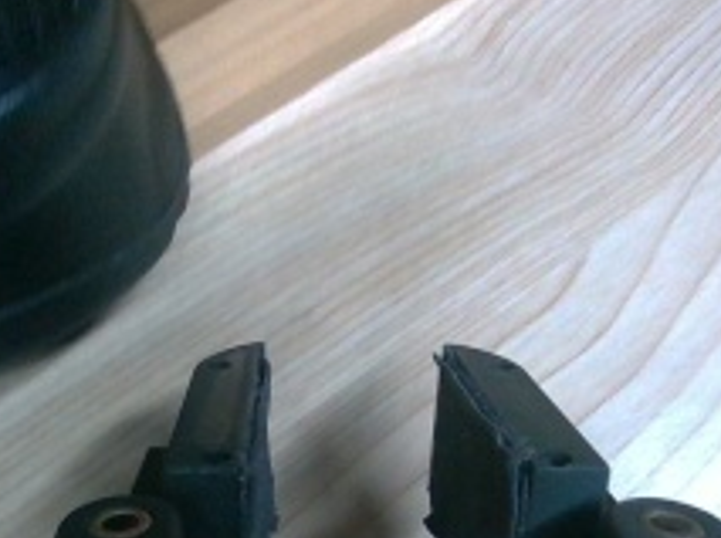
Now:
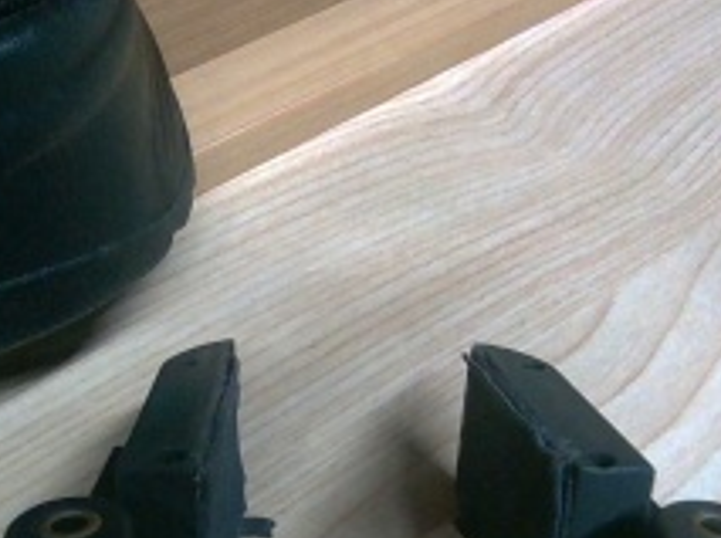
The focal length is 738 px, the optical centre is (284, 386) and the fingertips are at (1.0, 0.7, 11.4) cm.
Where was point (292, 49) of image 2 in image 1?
[279, 2]
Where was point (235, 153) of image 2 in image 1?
[226, 121]
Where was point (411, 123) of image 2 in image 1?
[396, 75]
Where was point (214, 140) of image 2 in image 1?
[205, 111]
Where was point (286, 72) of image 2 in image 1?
[272, 30]
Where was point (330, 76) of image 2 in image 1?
[317, 31]
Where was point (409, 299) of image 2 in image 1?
[396, 263]
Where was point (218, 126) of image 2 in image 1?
[208, 96]
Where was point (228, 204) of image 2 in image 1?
[221, 171]
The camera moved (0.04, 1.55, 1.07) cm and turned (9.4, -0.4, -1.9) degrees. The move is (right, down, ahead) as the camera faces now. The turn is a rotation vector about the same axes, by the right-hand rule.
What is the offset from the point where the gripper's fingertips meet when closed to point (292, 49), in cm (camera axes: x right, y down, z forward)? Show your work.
Match in image 1: (279, 2)
Lens distortion: small
With the camera's turn undone = (279, 2) rotated by (-9.4, 0.4, 1.9) degrees = (294, 145)
Disparity in y = 145 - 49 = 96 px
Pixels from centre = 145 - 386 = -241 px
Depth = (focal length * move down - pixels from centre * move ahead) / disparity = (738 * 1.55 - (-241) * 1.07) / 96 = (1143.9 - (-257.87)) / 96 = 1401.77 / 96 = 14.6 cm
Right of the camera = (x - centre x) * depth / focal length = (292 - 284) * 14.6 / 738 = 0.2 cm
Down from the camera = (y - centre y) * depth / focal length = (49 - 386) * 14.6 / 738 = -6.7 cm
Offset = (right, down, depth) - fingertips = (0.2, -6.7, 14.6) - (1.0, 0.7, 11.4) = (-0.8, -7.4, 3.2) cm
If I closed now, would that point be between the fingertips? no
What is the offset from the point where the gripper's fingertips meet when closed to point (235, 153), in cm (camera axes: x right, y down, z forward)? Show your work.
Match in image 1: (226, 121)
Lens distortion: small
With the camera's turn undone = (226, 121) rotated by (-9.4, 0.4, 1.9) degrees = (240, 250)
Disparity in y = 250 - 153 = 97 px
Pixels from centre = 250 - 386 = -136 px
Depth = (focal length * move down - pixels from centre * move ahead) / disparity = (738 * 1.55 - (-136) * 1.07) / 97 = (1143.9 - (-145.52)) / 97 = 1289.42 / 97 = 13.3 cm
Right of the camera = (x - centre x) * depth / focal length = (235 - 284) * 13.3 / 738 = -0.9 cm
Down from the camera = (y - centre y) * depth / focal length = (153 - 386) * 13.3 / 738 = -4.2 cm
Offset = (right, down, depth) - fingertips = (-0.9, -4.2, 13.3) - (1.0, 0.7, 11.4) = (-1.9, -4.9, 1.9) cm
If I closed now, would that point be between the fingertips? no
